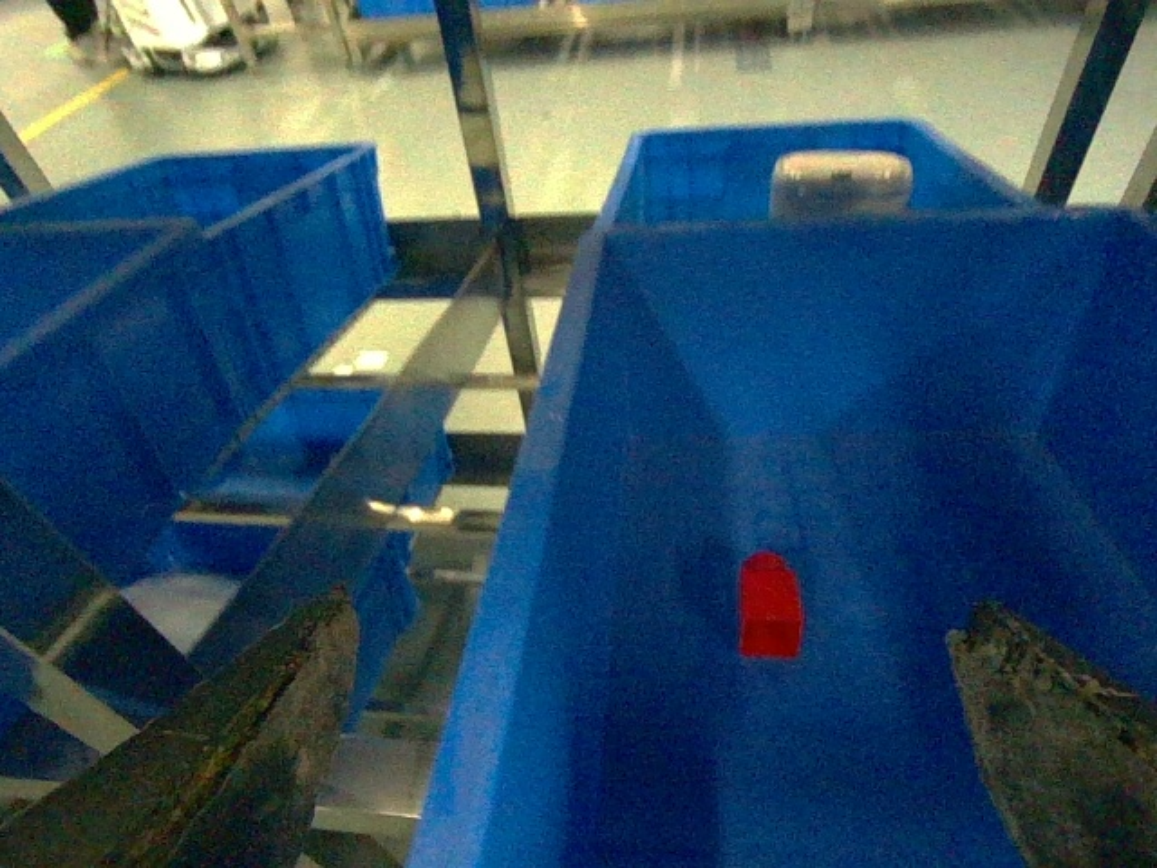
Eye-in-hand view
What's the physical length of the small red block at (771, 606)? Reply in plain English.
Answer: It's 6.0 centimeters long.
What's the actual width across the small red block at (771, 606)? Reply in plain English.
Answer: About 3.3 centimeters across.
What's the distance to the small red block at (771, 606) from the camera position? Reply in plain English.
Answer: It's about 39.5 centimeters away.
